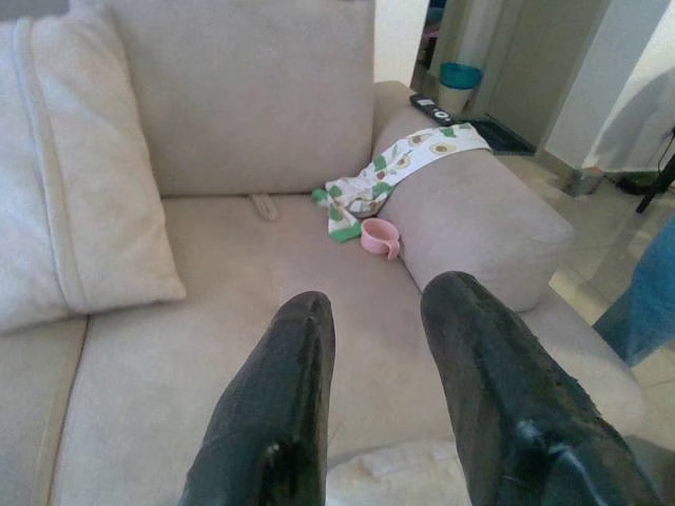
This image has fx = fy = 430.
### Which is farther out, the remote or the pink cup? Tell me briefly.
The remote is the farther one.

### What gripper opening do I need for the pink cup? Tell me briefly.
0.076 meters, roughly.

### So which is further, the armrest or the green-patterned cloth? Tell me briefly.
The green-patterned cloth lies farther out.

